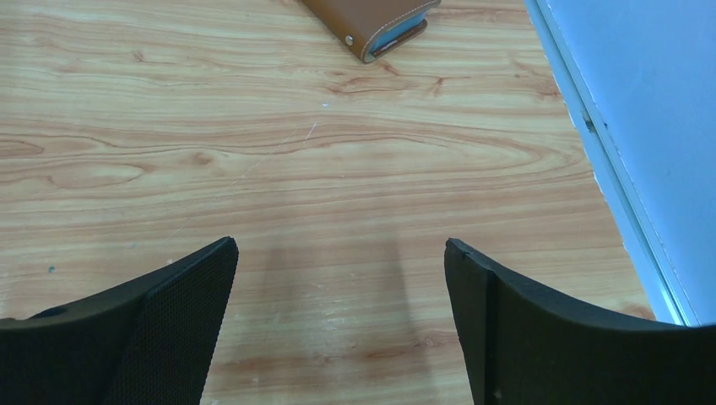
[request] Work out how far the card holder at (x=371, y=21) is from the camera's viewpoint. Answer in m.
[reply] I'd estimate 0.240 m.
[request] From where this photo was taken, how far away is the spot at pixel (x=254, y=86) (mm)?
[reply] 231 mm or so.
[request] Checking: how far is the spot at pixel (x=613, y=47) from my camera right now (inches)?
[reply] The camera is 12.9 in from the spot at pixel (x=613, y=47).
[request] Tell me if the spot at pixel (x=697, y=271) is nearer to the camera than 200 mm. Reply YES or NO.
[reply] NO
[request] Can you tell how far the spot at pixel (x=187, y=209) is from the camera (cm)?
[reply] Maybe 19.2 cm.
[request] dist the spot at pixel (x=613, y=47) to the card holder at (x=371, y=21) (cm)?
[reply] They're about 24.3 cm apart.
